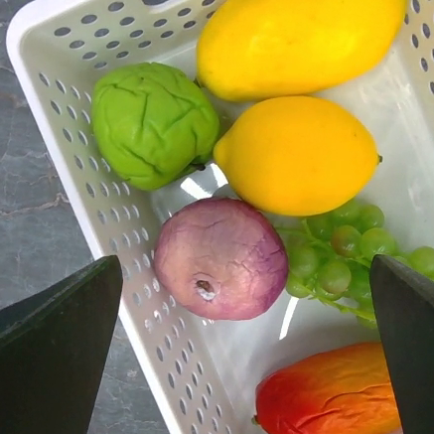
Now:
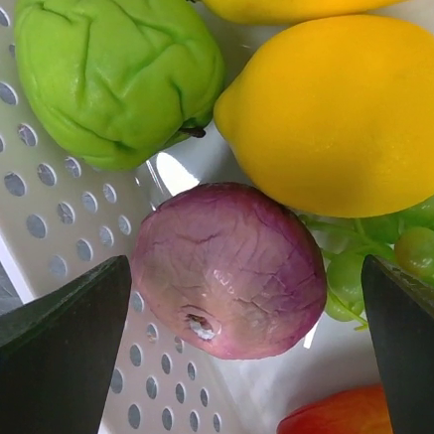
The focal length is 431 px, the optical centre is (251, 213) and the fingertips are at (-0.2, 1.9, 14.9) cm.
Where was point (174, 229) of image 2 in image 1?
[189, 221]
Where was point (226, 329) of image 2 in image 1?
[224, 288]
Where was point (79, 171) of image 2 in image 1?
[119, 192]
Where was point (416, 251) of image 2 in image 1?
[344, 239]
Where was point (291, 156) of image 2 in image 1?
[263, 173]
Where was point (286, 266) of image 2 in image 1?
[262, 242]
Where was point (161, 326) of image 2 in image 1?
[171, 301]
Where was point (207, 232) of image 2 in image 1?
[212, 221]
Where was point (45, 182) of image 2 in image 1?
[103, 193]
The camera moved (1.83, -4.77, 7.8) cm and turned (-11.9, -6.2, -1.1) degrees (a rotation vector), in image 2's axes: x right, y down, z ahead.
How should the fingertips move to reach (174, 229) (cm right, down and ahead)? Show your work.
Match in image 1: (189, 221)
Lens distortion: small
Without the rotation = (189, 221) rotated by (11.9, 6.2, 1.1) degrees = (236, 130)
Disparity in y = 130 - 229 = -99 px
Pixels from centre = 130 - 213 = -83 px
Depth = (focal length * move down - pixels from centre * move ahead) / disparity = (431 * (-4.77) - (-83) * 7.8) / (-99) = (-2055.87 - (-647.4)) / (-99) = -1408.47 / (-99) = 14.2 cm
Right of the camera = (x - centre x) * depth / focal length = (174 - 251) * 14.2 / 431 = -2.5 cm
Down from the camera = (y - centre y) * depth / focal length = (229 - 213) * 14.2 / 431 = 0.5 cm
Offset = (right, down, depth) - fingertips = (-2.5, 0.5, 14.2) - (-0.2, 1.9, 14.9) = (-2.3, -1.4, -0.7) cm
Between the fingers? maybe
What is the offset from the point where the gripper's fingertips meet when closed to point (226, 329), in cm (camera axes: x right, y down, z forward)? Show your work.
Match in image 1: (224, 288)
Lens distortion: small
Without the rotation = (224, 288) rotated by (11.9, 6.2, 1.1) degrees = (270, 198)
Disparity in y = 198 - 329 = -131 px
Pixels from centre = 198 - 213 = -15 px
Depth = (focal length * move down - pixels from centre * move ahead) / disparity = (431 * (-4.77) - (-15) * 7.8) / (-131) = (-2055.87 - (-117)) / (-131) = -1938.87 / (-131) = 14.8 cm
Right of the camera = (x - centre x) * depth / focal length = (226 - 251) * 14.8 / 431 = -0.9 cm
Down from the camera = (y - centre y) * depth / focal length = (329 - 213) * 14.8 / 431 = 4.0 cm
Offset = (right, down, depth) - fingertips = (-0.9, 4.0, 14.8) - (-0.2, 1.9, 14.9) = (-0.7, 2.1, -0.1) cm
Between the fingers? maybe
